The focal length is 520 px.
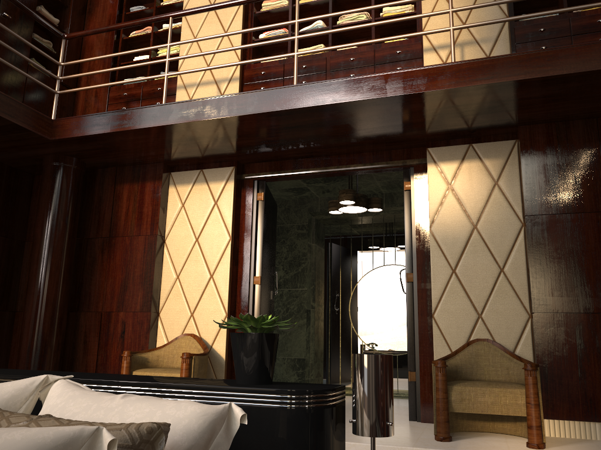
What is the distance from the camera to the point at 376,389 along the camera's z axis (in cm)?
117

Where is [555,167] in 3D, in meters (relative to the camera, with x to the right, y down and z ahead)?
(1.62, -0.36, 3.30)

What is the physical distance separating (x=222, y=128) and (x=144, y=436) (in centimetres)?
277

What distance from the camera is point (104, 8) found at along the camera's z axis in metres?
5.07

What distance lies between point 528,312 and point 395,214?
7.62 feet

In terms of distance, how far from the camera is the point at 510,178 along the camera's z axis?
3.46 meters

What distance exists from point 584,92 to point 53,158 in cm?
379

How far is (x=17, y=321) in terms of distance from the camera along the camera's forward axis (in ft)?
14.5

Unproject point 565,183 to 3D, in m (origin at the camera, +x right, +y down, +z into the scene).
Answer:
(1.66, -0.26, 3.26)

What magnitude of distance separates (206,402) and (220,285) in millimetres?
2571

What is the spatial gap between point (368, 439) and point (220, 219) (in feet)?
6.63

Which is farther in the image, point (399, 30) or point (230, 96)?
point (399, 30)

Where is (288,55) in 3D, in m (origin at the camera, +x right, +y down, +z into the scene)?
(-0.08, -1.10, 3.39)

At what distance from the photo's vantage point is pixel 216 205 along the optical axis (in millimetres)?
4139

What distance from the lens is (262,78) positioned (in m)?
4.33

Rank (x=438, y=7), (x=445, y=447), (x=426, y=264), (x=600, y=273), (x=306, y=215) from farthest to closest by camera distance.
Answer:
1. (x=306, y=215)
2. (x=438, y=7)
3. (x=426, y=264)
4. (x=600, y=273)
5. (x=445, y=447)

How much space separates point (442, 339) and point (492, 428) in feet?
1.94

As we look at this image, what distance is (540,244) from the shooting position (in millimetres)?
3225

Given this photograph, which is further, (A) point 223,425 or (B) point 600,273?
(B) point 600,273

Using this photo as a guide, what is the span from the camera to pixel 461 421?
3115mm

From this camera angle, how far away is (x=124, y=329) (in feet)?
13.3

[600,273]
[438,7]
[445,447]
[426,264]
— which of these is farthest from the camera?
[438,7]
